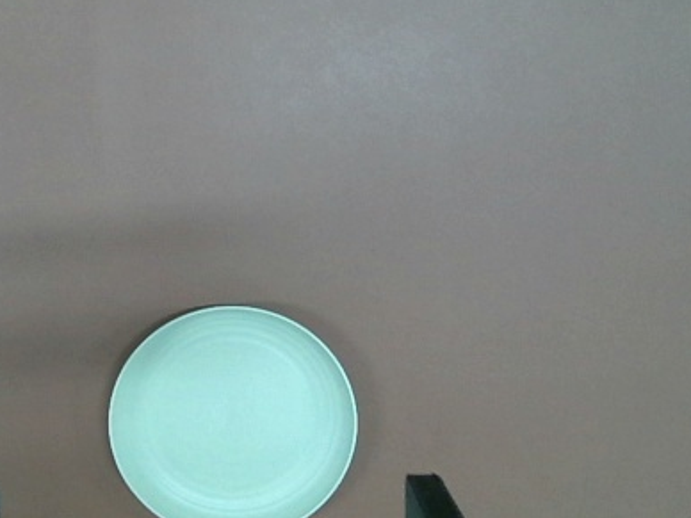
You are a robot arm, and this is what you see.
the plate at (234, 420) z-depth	637 mm.
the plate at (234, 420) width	224 mm.
